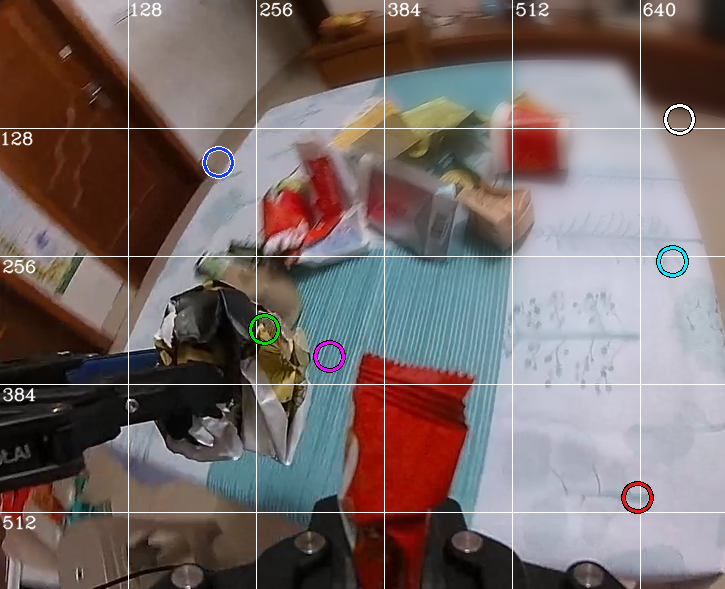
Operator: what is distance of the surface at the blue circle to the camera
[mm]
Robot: About 2366 millimeters.
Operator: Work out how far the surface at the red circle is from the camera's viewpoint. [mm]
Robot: About 176 millimeters.
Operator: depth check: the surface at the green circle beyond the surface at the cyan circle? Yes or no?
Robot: no
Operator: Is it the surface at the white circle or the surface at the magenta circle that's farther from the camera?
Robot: The farther one is the surface at the white circle.
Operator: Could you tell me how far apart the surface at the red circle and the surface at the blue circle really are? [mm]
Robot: I get 2645 millimeters.
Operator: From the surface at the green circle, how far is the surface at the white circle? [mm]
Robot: The distance is about 1906 millimeters.
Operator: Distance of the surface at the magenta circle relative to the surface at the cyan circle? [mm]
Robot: They're about 302 millimeters apart.
